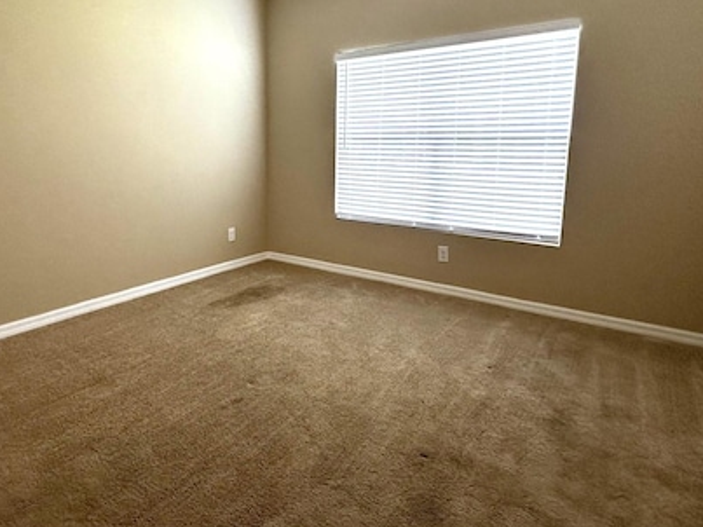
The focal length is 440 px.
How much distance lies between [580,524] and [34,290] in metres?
2.91

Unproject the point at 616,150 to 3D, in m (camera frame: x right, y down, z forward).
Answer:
(1.59, -0.72, 2.88)

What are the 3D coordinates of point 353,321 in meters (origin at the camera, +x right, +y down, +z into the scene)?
(-0.02, 0.36, 2.98)

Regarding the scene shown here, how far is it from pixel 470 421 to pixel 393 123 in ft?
7.70

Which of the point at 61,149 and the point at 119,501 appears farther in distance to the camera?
the point at 61,149

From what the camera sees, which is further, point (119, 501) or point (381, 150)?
point (381, 150)

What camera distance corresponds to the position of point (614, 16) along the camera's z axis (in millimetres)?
2707

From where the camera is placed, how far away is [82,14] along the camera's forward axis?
2408mm

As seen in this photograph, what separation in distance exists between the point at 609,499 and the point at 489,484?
0.37 m

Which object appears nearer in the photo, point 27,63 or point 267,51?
point 27,63

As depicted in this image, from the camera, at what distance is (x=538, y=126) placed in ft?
9.96

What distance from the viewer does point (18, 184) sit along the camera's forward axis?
2.32 meters

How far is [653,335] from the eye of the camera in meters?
3.04

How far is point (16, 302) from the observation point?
244 cm

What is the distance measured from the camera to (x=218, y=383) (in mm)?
2165

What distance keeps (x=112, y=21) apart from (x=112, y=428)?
254 cm

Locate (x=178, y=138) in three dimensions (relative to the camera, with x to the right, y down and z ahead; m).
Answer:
(-1.40, -1.01, 3.24)

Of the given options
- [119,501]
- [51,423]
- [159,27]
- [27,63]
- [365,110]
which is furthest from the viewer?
[365,110]

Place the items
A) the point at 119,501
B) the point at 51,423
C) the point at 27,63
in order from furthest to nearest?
the point at 27,63 → the point at 51,423 → the point at 119,501

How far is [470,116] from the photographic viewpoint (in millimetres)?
3236

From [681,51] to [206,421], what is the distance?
317 cm

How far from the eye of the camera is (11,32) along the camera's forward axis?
82.4 inches

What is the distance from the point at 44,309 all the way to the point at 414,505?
244 cm
